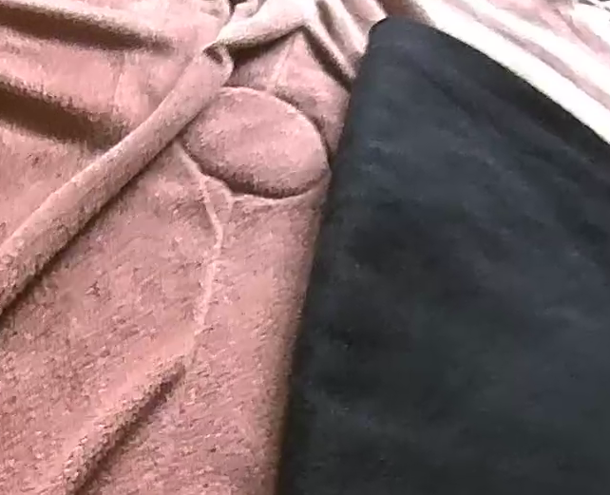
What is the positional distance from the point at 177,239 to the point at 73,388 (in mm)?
53

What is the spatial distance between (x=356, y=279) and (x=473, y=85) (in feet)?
0.443

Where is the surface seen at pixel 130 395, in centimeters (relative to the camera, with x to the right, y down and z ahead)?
(-3.9, 3.1, 12.2)

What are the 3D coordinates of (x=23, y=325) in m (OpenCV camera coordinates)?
(-0.065, 0.014, 0.124)

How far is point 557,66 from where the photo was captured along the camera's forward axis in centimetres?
40.2

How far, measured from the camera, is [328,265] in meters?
0.160

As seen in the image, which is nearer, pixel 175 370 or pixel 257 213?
pixel 175 370

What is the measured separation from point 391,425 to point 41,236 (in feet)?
0.318

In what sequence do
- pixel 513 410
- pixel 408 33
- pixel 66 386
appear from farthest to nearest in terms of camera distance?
pixel 408 33, pixel 513 410, pixel 66 386

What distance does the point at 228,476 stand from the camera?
0.123 meters

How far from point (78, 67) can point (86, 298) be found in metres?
0.089

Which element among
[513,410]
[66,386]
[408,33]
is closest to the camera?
[66,386]

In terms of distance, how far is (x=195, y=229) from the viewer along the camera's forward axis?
16.3 centimetres

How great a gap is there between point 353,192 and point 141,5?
0.123m

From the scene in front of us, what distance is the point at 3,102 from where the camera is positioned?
0.524ft

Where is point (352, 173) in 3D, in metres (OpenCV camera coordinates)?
(0.015, -0.024, 0.188)

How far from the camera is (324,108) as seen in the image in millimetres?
225

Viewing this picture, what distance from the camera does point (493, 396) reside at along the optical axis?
0.505ft

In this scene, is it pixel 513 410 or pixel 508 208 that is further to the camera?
pixel 508 208

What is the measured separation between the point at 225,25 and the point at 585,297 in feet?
0.588

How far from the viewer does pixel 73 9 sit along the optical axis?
0.194 meters

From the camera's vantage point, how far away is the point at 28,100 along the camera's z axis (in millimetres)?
163
